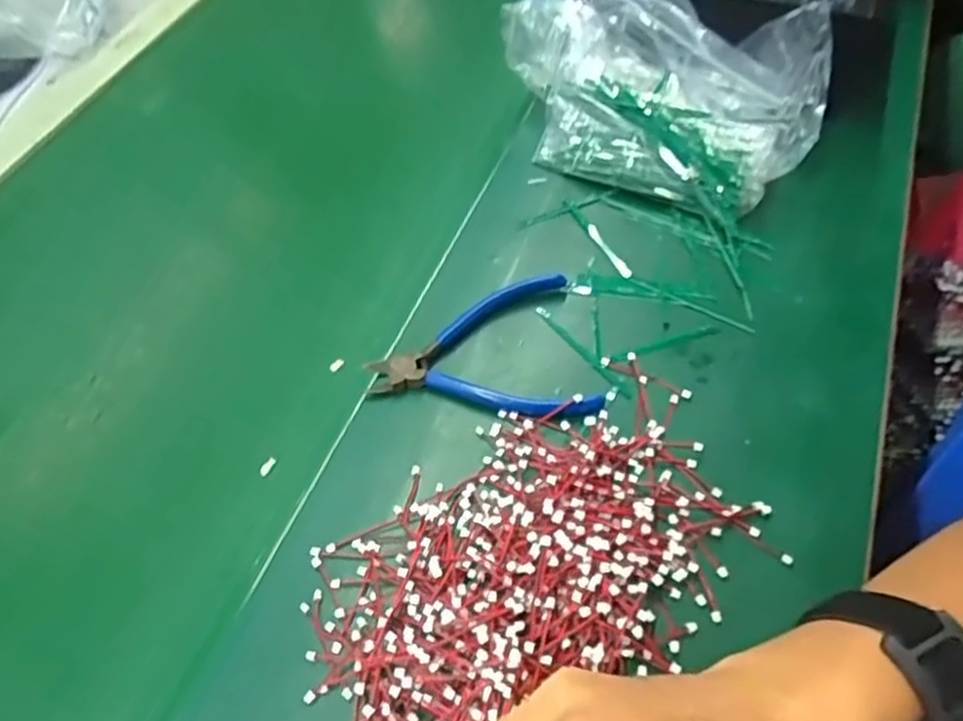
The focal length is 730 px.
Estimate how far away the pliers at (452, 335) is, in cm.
45.5
